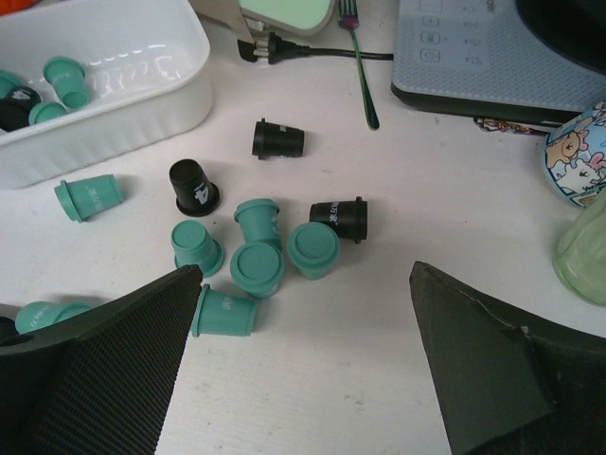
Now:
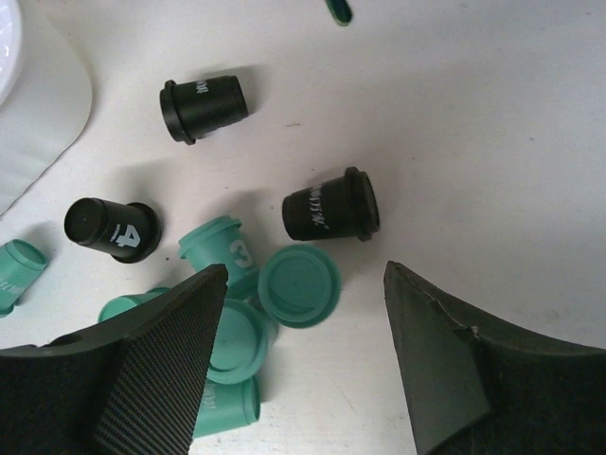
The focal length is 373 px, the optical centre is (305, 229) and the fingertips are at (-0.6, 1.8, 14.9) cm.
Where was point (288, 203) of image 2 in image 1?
[315, 206]
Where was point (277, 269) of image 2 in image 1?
[304, 231]
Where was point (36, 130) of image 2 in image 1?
[174, 114]
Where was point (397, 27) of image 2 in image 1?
[403, 141]
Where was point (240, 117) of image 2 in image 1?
[297, 154]
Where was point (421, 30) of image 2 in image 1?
[416, 147]
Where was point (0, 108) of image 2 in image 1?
[170, 93]
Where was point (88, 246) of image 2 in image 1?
[177, 188]
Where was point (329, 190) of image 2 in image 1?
[343, 205]
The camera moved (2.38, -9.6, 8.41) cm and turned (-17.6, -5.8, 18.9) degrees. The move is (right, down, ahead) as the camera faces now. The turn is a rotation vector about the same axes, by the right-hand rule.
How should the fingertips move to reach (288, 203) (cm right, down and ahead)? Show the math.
Match in image 1: (315, 206)
Lens distortion: small
Without the rotation = (315, 206) rotated by (17.6, 5.8, -18.9) degrees = (326, 78)
Parallax in y = 78 - 203 = -125 px
Pixels from centre = 78 - 229 = -151 px
Depth = (focal length * move down - pixels from centre * move ahead) / parallax = (373 * (-9.6) - (-151) * 8.41) / (-125) = (-3580.8 - (-1269.91)) / (-125) = -2310.89 / (-125) = 18.5 cm
Right of the camera = (x - centre x) * depth / focal length = (288 - 305) * 18.5 / 373 = -0.8 cm
Down from the camera = (y - centre y) * depth / focal length = (203 - 229) * 18.5 / 373 = -1.3 cm
From the fingertips = (right, down, depth) - fingertips = (-0.8, -1.3, 18.5) - (-0.6, 1.8, 14.9) = (-0.2, -3.1, 3.6) cm
Is that point where the fingertips would close? no
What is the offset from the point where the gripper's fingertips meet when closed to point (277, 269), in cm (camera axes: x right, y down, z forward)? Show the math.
Match in image 1: (304, 231)
Lens distortion: small
Without the rotation = (304, 231) rotated by (17.6, 5.8, -18.9) degrees = (324, 108)
Parallax in y = 108 - 269 = -161 px
Pixels from centre = 108 - 229 = -121 px
Depth = (focal length * move down - pixels from centre * move ahead) / parallax = (373 * (-9.6) - (-121) * 8.41) / (-161) = (-3580.8 - (-1017.61)) / (-161) = -2563.19 / (-161) = 15.9 cm
Right of the camera = (x - centre x) * depth / focal length = (277 - 305) * 15.9 / 373 = -1.2 cm
Down from the camera = (y - centre y) * depth / focal length = (269 - 229) * 15.9 / 373 = 1.7 cm
From the fingertips = (right, down, depth) - fingertips = (-1.2, 1.7, 15.9) - (-0.6, 1.8, 14.9) = (-0.6, -0.1, 1.0) cm
Is that point where the fingertips would close? maybe
